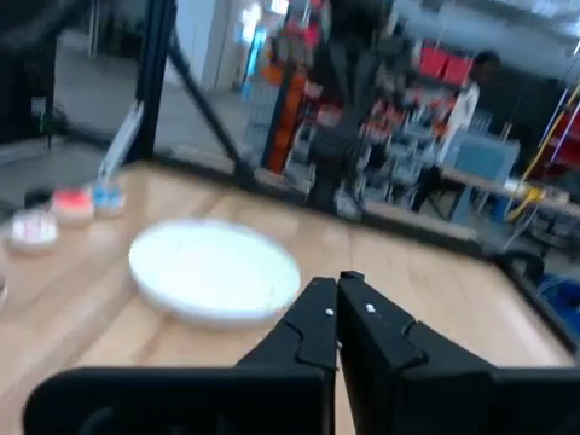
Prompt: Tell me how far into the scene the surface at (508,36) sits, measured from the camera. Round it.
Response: About 397 cm.

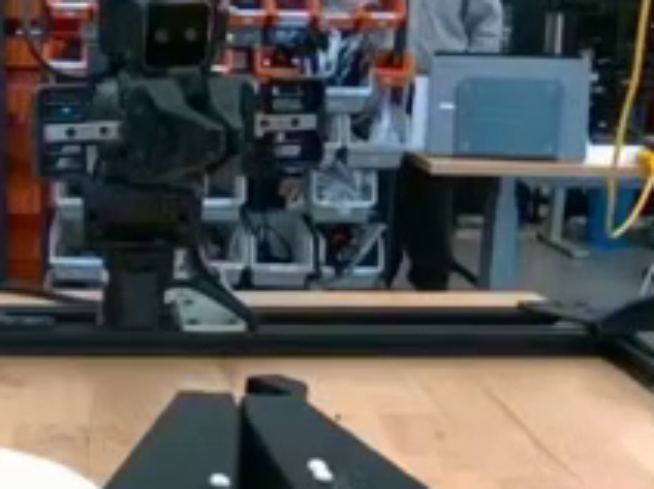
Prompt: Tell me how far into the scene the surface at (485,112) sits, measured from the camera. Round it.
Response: About 230 cm.

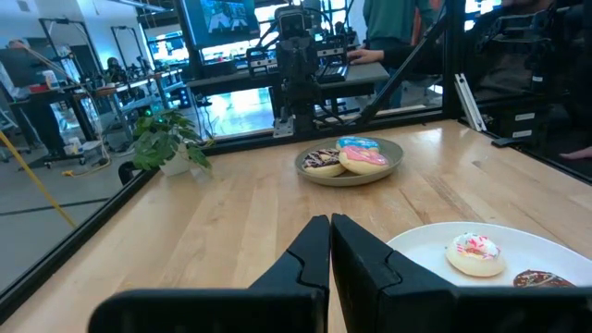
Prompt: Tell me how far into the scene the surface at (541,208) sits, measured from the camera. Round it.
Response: About 37 cm.

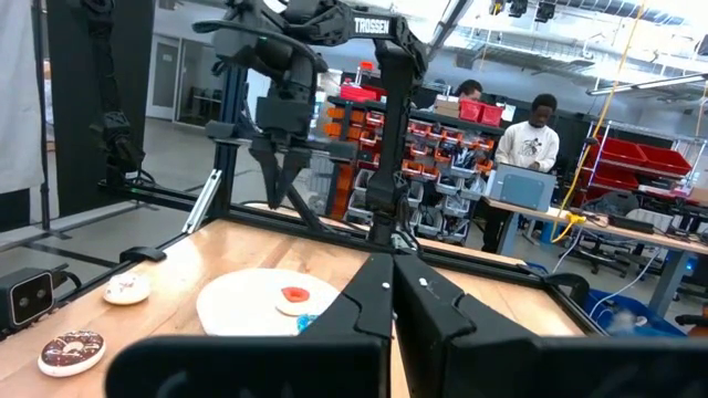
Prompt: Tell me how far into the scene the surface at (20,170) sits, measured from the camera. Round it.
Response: About 205 cm.

